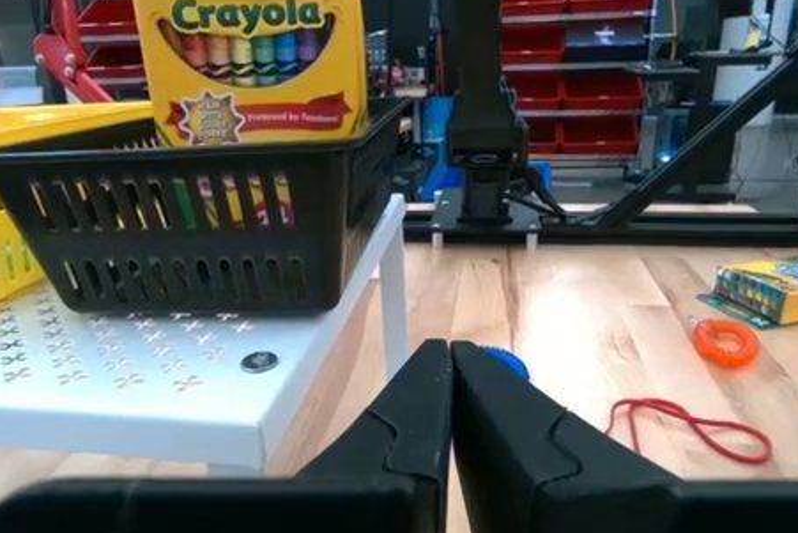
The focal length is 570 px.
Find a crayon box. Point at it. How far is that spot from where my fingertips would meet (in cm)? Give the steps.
Where the fingertips would meet: pixel (452, 371), depth ≈ 11.0 cm
Crayon box: pixel (255, 61), depth ≈ 20.2 cm
Ahead = object depth - fingertip depth = 20.2 - 11.0 = 9.2 cm
Right of the fingertips ≈ -6.1 cm
Down from the fingertips ≈ -9.3 cm
Total distance = √(ahead² + right² + down²) = √(9.2² + (-6.1)² + (-9.3)²) = 14.4 cm
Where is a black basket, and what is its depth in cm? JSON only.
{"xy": [200, 229], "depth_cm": 15.6}
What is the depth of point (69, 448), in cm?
14.0
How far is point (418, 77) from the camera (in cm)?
419.7
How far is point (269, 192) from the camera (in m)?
0.148
